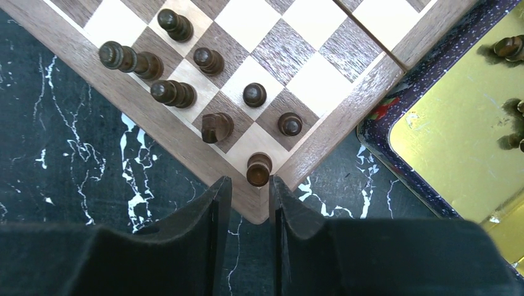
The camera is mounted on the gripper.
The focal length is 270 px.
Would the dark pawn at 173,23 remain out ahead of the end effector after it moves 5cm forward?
yes
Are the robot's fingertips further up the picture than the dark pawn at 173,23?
No.
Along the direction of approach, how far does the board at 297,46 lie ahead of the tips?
I'd say 7.6cm.
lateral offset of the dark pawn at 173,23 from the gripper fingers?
Approximately 4.0cm to the left.
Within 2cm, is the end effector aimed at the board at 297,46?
no
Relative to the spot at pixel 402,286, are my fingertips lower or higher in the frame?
In the frame, the fingertips appear higher than the spot at pixel 402,286.
